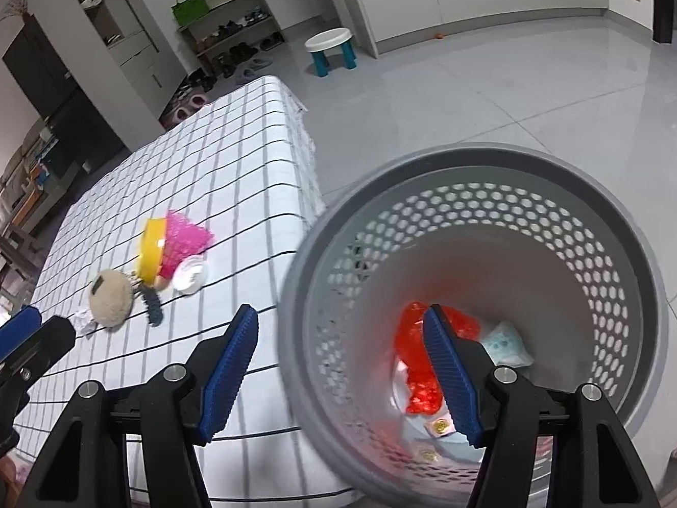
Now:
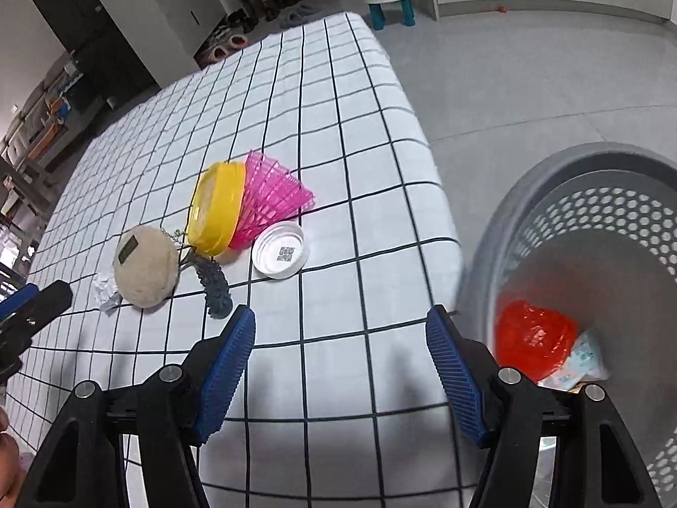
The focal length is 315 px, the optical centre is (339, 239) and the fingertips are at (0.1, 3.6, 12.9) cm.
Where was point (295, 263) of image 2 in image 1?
[197, 282]
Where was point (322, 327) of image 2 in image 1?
[210, 321]
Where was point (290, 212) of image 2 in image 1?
[198, 249]
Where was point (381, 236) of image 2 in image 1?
[250, 256]
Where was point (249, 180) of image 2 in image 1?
[169, 231]
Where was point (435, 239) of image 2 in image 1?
[281, 253]
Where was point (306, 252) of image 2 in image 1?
[206, 274]
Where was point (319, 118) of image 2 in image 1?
[226, 177]
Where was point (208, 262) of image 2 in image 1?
[149, 290]
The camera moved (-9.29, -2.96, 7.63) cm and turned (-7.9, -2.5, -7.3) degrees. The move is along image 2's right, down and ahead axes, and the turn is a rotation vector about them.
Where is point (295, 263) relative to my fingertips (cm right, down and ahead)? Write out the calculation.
Same point in image 1: (197, 282)
Lens distortion: too large to triangulate
Depth ~ 20.0 cm
Right of the camera = (x - centre x) * depth / focal length = (295 - 339) * 20.0 / 315 = -2.8 cm
Down from the camera = (y - centre y) * depth / focal length = (263 - 239) * 20.0 / 315 = 1.5 cm
Offset = (right, down, depth) - fingertips = (-2.8, 1.5, 20.0) - (0.1, 3.6, 12.9) = (-2.9, -2.1, 7.1) cm
Would closing now pinch that exact spot? no
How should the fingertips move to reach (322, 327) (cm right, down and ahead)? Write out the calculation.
Same point in image 1: (210, 321)
Lens distortion: too large to triangulate
Depth ~ 17.9 cm
Right of the camera = (x - centre x) * depth / focal length = (322 - 339) * 17.9 / 315 = -1.0 cm
Down from the camera = (y - centre y) * depth / focal length = (327 - 239) * 17.9 / 315 = 5.0 cm
Offset = (right, down, depth) - fingertips = (-1.0, 5.0, 17.9) - (0.1, 3.6, 12.9) = (-1.1, 1.4, 5.0) cm
Would closing now pinch that exact spot? no
